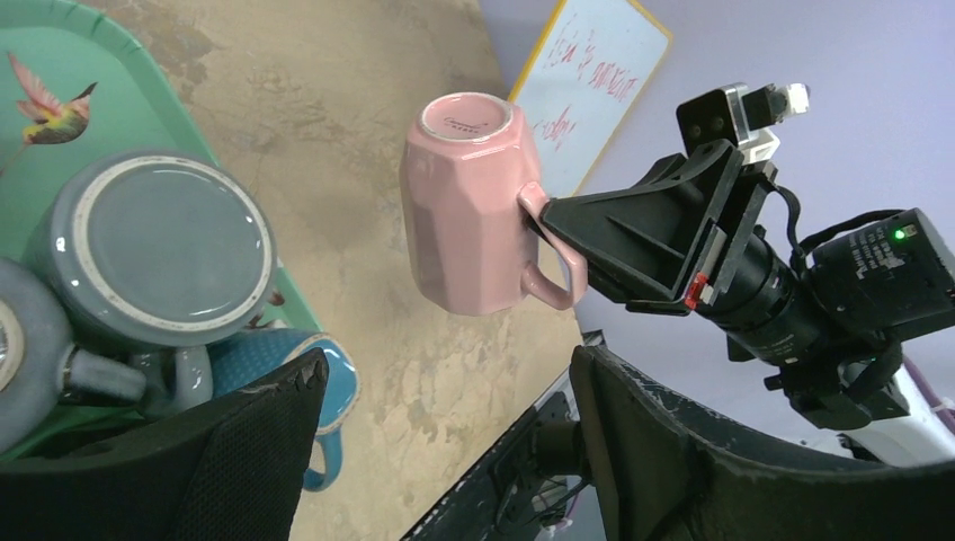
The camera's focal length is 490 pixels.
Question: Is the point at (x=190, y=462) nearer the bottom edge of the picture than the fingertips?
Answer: Yep.

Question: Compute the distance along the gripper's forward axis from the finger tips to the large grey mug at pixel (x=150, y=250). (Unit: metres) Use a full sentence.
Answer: Along where the gripper points, the separation between its tips and the large grey mug at pixel (x=150, y=250) is 0.081m.

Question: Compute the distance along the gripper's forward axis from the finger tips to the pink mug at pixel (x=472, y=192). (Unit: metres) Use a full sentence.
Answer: Along where the gripper points, the separation between its tips and the pink mug at pixel (x=472, y=192) is 0.108m.

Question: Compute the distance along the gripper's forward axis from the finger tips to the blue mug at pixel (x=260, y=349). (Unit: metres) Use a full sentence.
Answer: Along where the gripper points, the separation between its tips and the blue mug at pixel (x=260, y=349) is 0.065m.

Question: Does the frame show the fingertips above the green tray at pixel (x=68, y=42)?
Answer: Nope.

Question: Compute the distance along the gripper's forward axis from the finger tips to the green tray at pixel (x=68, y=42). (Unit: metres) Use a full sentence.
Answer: Along where the gripper points, the separation between its tips and the green tray at pixel (x=68, y=42) is 0.220m.

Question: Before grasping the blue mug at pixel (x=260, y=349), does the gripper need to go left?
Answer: Yep

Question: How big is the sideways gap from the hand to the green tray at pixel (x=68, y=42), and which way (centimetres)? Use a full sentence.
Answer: The lateral move that lines the hand up with the green tray at pixel (x=68, y=42) is 24.5cm to the left.

